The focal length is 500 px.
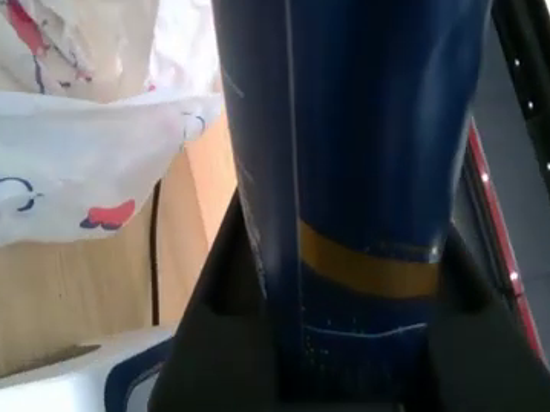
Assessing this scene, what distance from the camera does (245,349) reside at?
2.91 inches

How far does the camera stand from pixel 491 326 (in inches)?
3.02

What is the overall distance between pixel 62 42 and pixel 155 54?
0.054 metres

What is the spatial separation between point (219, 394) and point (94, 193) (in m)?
0.161

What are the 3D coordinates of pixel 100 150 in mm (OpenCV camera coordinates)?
(-70, -22, 202)

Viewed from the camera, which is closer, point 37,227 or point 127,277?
point 37,227

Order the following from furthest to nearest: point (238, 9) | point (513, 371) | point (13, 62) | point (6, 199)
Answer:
point (13, 62)
point (6, 199)
point (513, 371)
point (238, 9)

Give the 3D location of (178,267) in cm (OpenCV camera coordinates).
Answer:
(-8.0, 5.1, 42.4)

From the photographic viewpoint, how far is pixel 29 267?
0.783ft

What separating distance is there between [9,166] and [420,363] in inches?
6.31

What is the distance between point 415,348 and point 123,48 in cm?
30.1

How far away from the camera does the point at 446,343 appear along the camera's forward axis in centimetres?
7.4

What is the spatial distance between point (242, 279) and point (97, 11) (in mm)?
298

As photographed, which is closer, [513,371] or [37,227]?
[513,371]

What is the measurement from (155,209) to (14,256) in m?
0.179

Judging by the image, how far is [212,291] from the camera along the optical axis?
0.272ft

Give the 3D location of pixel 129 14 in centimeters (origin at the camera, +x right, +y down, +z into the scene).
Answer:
(-9.5, -12.6, 32.6)

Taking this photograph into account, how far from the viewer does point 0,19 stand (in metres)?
0.242

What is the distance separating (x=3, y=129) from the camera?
0.556 feet

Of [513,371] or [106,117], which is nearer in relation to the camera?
[513,371]

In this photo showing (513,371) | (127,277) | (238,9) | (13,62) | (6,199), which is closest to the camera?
(238,9)

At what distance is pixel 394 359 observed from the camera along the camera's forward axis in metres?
0.071

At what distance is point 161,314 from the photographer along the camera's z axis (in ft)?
1.201
